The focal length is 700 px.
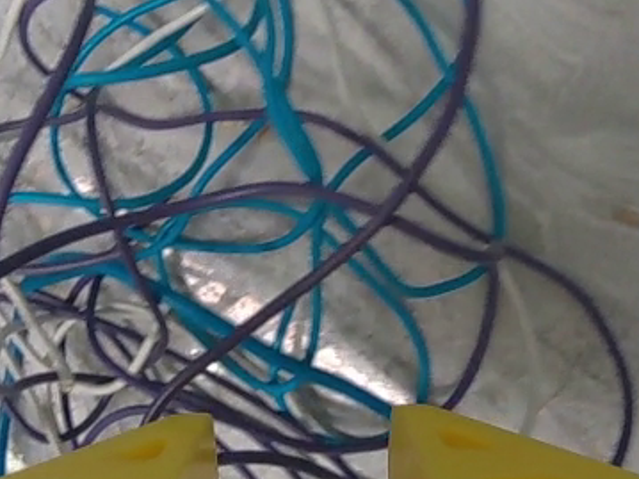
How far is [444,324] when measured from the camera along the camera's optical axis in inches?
5.14

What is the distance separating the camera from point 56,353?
6.06 inches

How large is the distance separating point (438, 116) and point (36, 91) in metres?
0.085

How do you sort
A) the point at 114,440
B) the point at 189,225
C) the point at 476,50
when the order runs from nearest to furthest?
the point at 114,440
the point at 476,50
the point at 189,225

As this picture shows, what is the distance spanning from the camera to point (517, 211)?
0.404 ft

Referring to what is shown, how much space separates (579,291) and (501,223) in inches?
0.68

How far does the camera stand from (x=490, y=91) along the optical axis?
0.120 meters

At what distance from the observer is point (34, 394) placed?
0.159 m

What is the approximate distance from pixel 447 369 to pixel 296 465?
36mm

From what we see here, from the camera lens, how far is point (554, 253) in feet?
0.404

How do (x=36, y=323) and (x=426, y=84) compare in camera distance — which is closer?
(x=426, y=84)

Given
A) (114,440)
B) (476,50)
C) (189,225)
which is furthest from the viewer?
(189,225)

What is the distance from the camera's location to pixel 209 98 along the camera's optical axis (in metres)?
0.134

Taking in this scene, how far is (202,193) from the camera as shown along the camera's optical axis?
138 millimetres

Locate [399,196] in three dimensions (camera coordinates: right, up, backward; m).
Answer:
(0.014, 0.008, -0.125)

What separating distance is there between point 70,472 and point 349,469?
7.7 centimetres

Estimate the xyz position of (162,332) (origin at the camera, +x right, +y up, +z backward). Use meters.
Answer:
(-0.032, -0.019, -0.144)

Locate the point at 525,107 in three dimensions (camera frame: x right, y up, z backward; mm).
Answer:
(36, 23, -119)

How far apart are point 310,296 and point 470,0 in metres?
0.062

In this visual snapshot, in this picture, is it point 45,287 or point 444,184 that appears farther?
point 45,287

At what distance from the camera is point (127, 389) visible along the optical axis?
6.04 inches

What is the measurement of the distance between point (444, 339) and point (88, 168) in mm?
81
